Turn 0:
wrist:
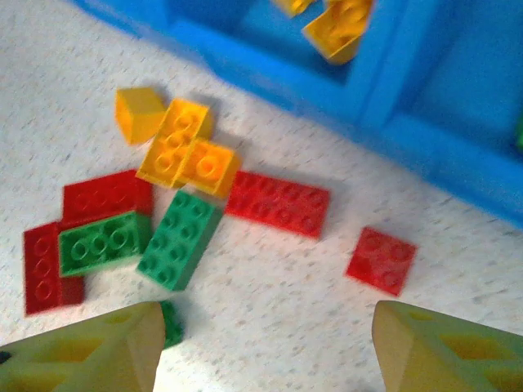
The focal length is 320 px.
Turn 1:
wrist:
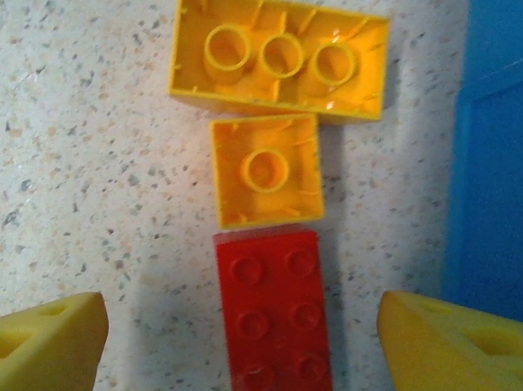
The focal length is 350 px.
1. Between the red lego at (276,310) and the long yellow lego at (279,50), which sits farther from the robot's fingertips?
The long yellow lego
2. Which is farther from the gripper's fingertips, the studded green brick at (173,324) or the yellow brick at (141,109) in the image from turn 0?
The yellow brick
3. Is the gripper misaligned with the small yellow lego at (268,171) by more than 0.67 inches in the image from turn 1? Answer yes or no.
Yes
